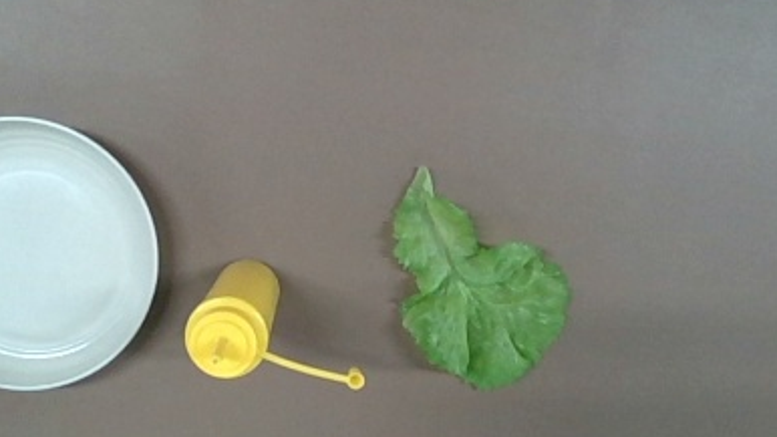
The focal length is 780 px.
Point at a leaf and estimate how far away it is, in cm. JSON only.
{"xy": [484, 290], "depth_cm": 56.5}
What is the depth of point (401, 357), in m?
0.593
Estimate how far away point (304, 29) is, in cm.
56.3
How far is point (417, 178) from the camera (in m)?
0.573
